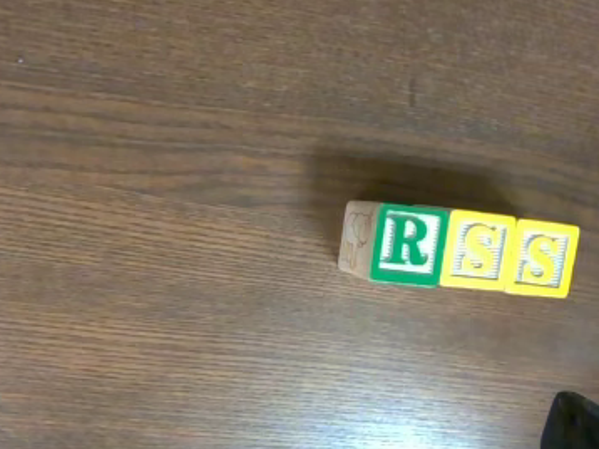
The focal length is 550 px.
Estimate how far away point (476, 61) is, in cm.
23.7
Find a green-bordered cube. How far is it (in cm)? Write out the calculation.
Position in the image: (394, 233)
Endpoints: (343, 237), (443, 249)
Span in pixels = √((443 - 343)² + (249 - 237)²) = 101 px
Real span ≈ 3.9 cm
Distance from the camera = focal length × real span / span in pixels = 550 × 3.9 / 101 = 21.2 cm
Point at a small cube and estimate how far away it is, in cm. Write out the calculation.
Position in the image: (541, 253)
Endpoints: (536, 295), (546, 222)
Span in pixels = √((546 - 536)² + (295 - 222)²) = 74 px
Real span ≈ 3.0 cm
Distance from the camera = focal length × real span / span in pixels = 550 × 3.0 / 74 = 22.3 cm
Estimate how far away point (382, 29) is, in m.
0.227
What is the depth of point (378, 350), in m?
0.244
